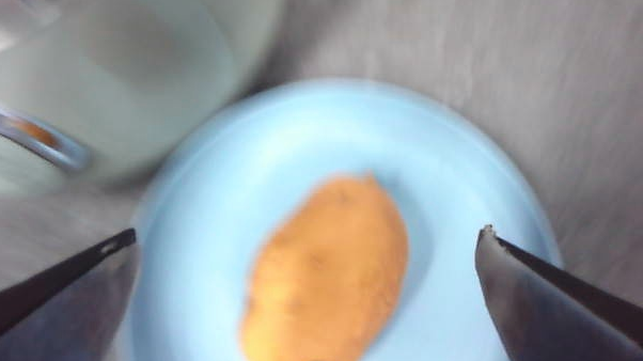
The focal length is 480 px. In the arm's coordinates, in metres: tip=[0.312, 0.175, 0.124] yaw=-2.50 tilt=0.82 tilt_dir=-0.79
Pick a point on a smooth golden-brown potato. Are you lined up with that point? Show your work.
Smooth golden-brown potato: at (330, 268)
Going straight down, the gripper lands at: (329, 279)
Offset right in the image ~ 0.001 m
Offset up in the image ~ 0.004 m
Image right, in the arm's axes = (cos(yaw), sin(yaw)) = (cos(-2.50), sin(-2.50)) = (-0.801, -0.598)
Image up, in the arm's axes = (-sin(yaw), cos(yaw)) = (0.598, -0.801)
Move = offset right * image right + offset up * image up = 0.001 * (-0.801, -0.598) + 0.004 * (0.598, -0.801) = (0.002, -0.004) m
Goal = tip + move = (0.312, 0.175) + (0.002, -0.004) = (0.314, 0.171) m
Distance to move = sqrt(0.002**2 + (-0.004)**2) = 0.004 m
Lined up (within 0.02 m)? 0.004 < 0.02, so yes
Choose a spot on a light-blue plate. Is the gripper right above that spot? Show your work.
Light-blue plate: at (252, 163)
Going straight down, the gripper lands at: (329, 279)
Offset right in the image ~ -0.045 m
Offset up in the image ~ 0.071 m
Image right, in the arm's axes = (cos(yaw), sin(yaw)) = (cos(-2.50), sin(-2.50)) = (-0.801, -0.598)
Image up, in the arm's axes = (-sin(yaw), cos(yaw)) = (0.598, -0.801)
Move = offset right * image right + offset up * image up = -0.045 * (-0.801, -0.598) + 0.071 * (0.598, -0.801) = (0.079, -0.030) m
Goal = tip + move = (0.312, 0.175) + (0.079, -0.030) = (0.391, 0.145) m
Distance to move = sqrt(0.079**2 + (-0.030)**2) = 0.085 m
Lined up (within 0.02 m)? 0.085 >= 0.02, so no
